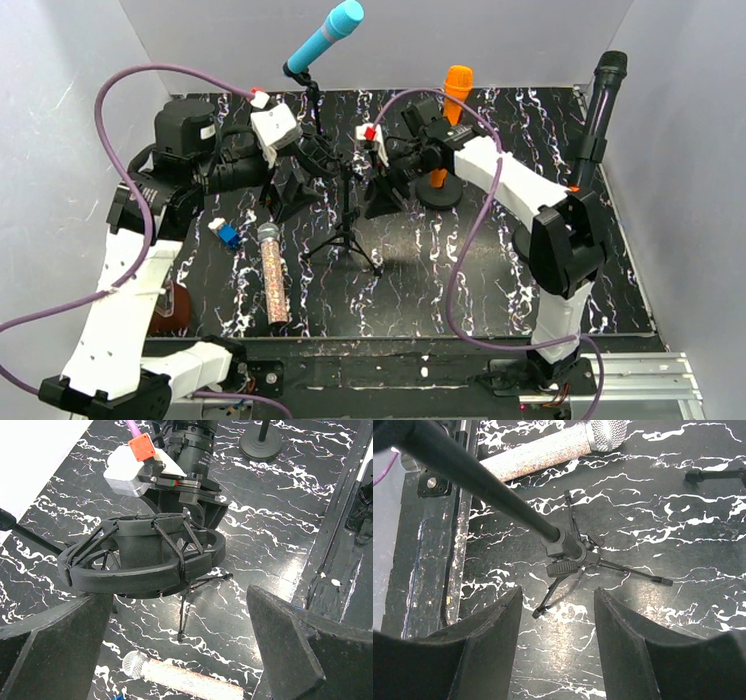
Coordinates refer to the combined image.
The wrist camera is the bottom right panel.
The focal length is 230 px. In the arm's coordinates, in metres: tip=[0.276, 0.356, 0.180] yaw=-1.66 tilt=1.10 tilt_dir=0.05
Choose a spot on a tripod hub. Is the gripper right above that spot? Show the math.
Tripod hub: pixel (565, 545)
Where the gripper would land: (591, 602)
Gap right in the image ≈ 0.003 m
Gap up in the image ≈ 0.035 m
Image right, in the arm's axes = (cos(yaw), sin(yaw)) = (cos(-1.66), sin(-1.66)) = (-0.089, -0.996)
Image up, in the arm's axes = (-sin(yaw), cos(yaw)) = (0.996, -0.089)
Move = gap right * image right + gap up * image up = 0.003 * (-0.089, -0.996) + 0.035 * (0.996, -0.089) = (0.035, -0.006) m
Target = tip + move = (0.276, 0.356) + (0.035, -0.006) = (0.311, 0.350) m
Distance to move = sqrt(0.035^2 + (-0.006)^2) = 0.036 m
Lined up (within 0.02 m)? 0.036 >= 0.02, so no
